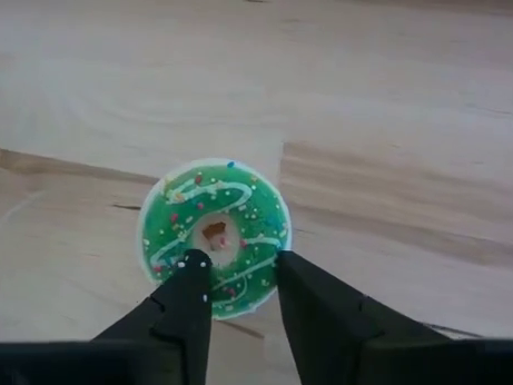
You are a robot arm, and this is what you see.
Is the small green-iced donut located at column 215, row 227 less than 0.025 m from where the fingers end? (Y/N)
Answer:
Y
